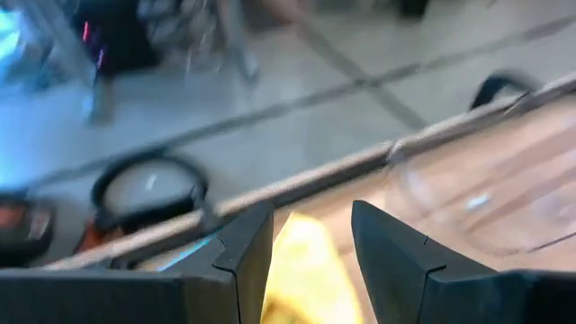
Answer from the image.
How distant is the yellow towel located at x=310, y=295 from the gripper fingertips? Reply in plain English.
Something like 16.4 cm.
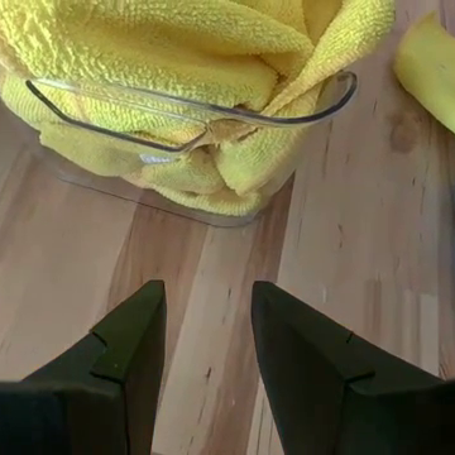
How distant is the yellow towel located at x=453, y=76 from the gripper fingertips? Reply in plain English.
Something like 26.8 cm.
